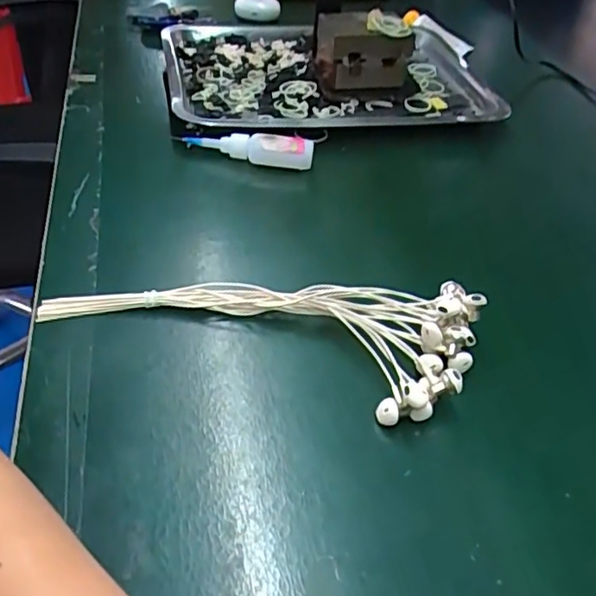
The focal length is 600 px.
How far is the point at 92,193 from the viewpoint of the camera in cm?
50.2

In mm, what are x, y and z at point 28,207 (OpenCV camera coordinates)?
(-326, -109, 729)

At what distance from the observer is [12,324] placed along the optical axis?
136.6 cm

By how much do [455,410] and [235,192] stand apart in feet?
1.054

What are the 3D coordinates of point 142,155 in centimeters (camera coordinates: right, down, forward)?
(-16.1, -14.7, 62.2)

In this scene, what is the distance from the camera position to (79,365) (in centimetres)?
37.0

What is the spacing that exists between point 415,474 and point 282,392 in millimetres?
91

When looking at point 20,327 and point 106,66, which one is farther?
point 20,327

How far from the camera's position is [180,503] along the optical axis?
0.309 metres

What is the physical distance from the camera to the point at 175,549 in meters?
0.290

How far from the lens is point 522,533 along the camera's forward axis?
31.3 centimetres

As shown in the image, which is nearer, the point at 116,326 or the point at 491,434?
the point at 491,434

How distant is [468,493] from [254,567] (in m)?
0.123

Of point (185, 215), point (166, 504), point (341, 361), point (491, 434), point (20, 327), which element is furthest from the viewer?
point (20, 327)

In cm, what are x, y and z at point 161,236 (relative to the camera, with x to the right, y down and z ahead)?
(-15.0, -6.8, 66.5)

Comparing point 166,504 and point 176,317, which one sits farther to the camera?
point 176,317

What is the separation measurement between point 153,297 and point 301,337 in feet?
0.338

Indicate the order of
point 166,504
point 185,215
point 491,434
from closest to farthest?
point 166,504 → point 491,434 → point 185,215

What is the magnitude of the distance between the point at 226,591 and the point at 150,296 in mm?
197

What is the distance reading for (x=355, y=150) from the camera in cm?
60.9

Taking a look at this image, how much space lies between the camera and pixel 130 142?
25.24 inches

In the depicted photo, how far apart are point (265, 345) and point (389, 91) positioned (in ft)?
1.234

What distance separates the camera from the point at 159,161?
1.979ft
